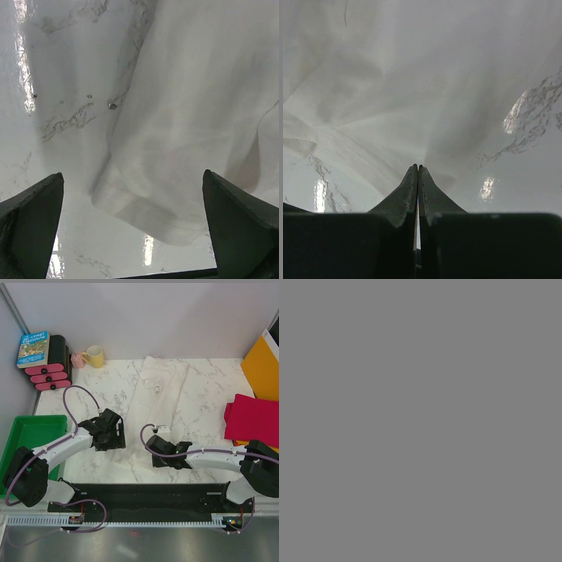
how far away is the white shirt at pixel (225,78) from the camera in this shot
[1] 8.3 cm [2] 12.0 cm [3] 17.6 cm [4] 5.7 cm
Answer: [3] 17.6 cm
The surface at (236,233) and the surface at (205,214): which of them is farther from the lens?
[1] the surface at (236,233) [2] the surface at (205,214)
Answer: [2] the surface at (205,214)
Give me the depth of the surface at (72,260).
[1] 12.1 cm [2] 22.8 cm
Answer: [2] 22.8 cm
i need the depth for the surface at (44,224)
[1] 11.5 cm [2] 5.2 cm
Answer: [1] 11.5 cm
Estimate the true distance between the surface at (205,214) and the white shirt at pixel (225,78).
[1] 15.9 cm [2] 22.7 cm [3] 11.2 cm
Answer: [3] 11.2 cm
